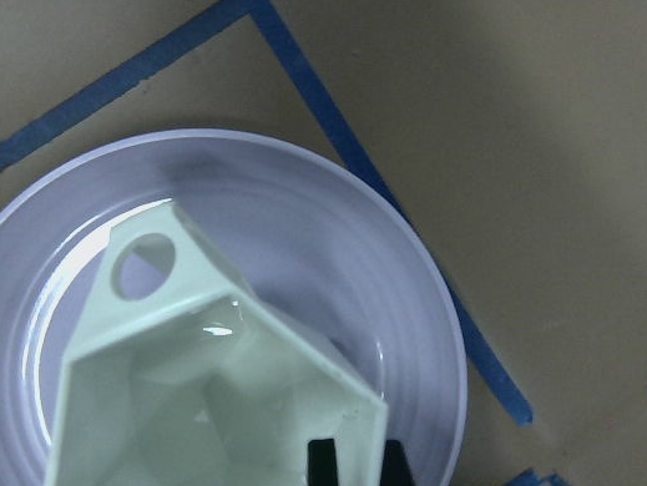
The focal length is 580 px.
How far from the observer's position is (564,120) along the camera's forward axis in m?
0.244

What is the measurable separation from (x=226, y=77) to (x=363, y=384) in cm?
12.9

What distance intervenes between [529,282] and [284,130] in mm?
121

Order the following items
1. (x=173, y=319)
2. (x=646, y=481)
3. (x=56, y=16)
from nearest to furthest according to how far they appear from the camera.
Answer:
(x=173, y=319), (x=56, y=16), (x=646, y=481)

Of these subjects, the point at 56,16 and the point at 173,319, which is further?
the point at 56,16

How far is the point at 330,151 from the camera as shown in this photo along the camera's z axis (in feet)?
0.769

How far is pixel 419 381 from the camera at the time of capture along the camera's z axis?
0.235 metres

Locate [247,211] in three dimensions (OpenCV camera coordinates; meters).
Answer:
(-0.030, -0.012, 0.226)

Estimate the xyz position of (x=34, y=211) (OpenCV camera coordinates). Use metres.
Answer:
(-0.105, -0.012, 0.209)

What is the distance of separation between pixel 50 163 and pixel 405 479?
0.176 m

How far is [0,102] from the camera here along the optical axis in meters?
0.220

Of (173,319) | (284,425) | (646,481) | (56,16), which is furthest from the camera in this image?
(646,481)

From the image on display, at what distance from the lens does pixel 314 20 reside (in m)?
0.231

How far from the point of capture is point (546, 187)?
0.245m

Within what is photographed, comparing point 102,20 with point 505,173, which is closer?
point 102,20

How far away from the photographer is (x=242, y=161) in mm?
218

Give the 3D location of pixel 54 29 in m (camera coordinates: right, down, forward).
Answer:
(-0.103, -0.081, 0.221)

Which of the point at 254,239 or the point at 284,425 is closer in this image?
the point at 284,425

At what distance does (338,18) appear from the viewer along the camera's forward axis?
232mm

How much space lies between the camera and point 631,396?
25.5 cm

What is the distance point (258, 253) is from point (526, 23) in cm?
14.5

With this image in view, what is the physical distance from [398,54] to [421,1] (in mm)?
23

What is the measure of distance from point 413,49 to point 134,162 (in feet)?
0.390
